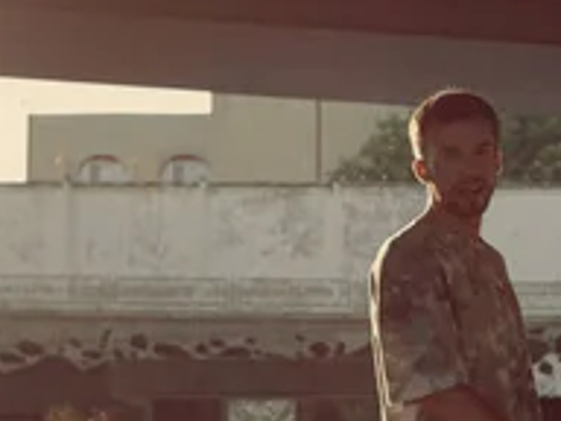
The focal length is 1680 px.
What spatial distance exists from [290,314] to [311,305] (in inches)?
13.4

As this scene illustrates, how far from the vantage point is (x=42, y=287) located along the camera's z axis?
87.1ft

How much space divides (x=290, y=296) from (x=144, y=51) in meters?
15.7

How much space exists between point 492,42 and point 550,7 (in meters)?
0.38

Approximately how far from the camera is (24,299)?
26566 millimetres

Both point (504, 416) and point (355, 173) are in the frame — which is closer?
point (504, 416)

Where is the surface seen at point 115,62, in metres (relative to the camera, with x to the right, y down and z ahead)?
(-1.03, -0.93, 10.79)

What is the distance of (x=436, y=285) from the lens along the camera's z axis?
11.3 feet

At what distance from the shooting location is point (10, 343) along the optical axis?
2691 centimetres

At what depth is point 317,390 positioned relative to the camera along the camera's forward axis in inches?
1032

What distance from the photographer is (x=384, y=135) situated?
35802 mm

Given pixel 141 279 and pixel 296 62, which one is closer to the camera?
pixel 296 62

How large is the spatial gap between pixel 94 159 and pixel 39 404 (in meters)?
11.4

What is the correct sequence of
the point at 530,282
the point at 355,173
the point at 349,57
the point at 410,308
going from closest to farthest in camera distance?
the point at 410,308
the point at 349,57
the point at 530,282
the point at 355,173

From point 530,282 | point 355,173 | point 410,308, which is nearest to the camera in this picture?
point 410,308

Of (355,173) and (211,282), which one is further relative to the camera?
(355,173)

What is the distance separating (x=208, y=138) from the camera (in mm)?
37362

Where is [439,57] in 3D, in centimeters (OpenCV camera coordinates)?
(94, -91, 996)

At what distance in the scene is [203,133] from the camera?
1473 inches

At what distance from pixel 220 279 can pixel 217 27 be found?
16.6 meters

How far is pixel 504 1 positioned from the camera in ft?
30.7

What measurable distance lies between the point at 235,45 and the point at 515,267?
16159 millimetres

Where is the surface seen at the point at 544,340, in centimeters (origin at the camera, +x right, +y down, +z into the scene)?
(406, 200, 2569)
